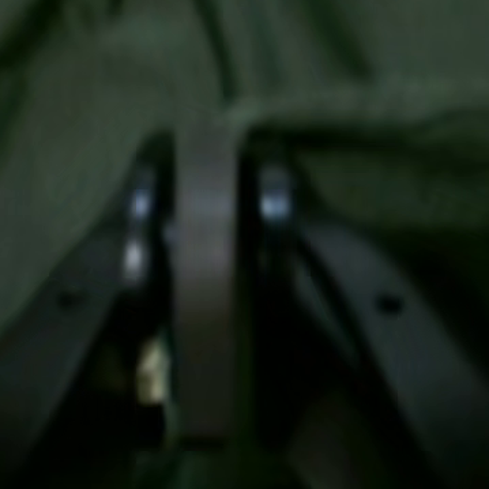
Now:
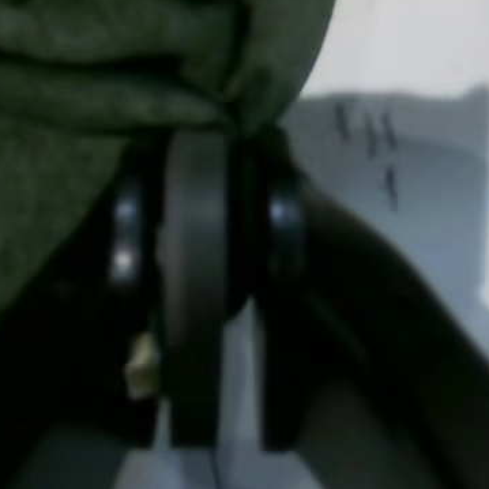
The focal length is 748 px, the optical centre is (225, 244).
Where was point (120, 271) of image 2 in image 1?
on the gripper
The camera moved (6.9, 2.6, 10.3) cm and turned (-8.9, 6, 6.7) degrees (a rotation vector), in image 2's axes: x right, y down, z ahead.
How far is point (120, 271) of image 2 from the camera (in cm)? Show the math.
Match in image 1: it moves with the camera, so can't triangulate
Depth by eye ≈ 8.6 cm
